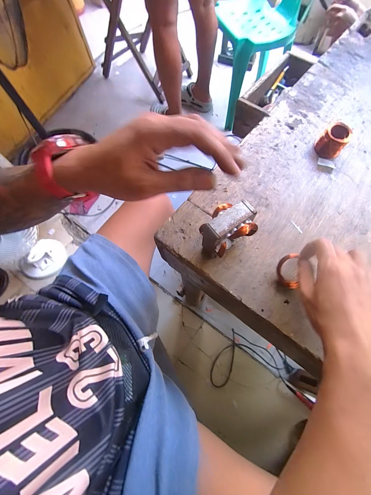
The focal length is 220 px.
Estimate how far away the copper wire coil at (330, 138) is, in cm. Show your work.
Edges: (346, 124), (319, 158)
Real size ~ 8.2 cm
Size in the image = sqrt((346 - 319)**2 + (158 - 124)**2) = 43 px
Depth = focal length * real size / size in the image = 220 * 8.2 / 43 = 42.0 cm
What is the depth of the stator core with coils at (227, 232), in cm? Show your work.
Edges: (202, 249), (256, 211)
Real size ~ 9.8 cm
Size in the image = sqrt((256 - 202)**2 + (249 - 211)**2) = 66 px
Depth = focal length * real size / size in the image = 220 * 9.8 / 66 = 32.7 cm
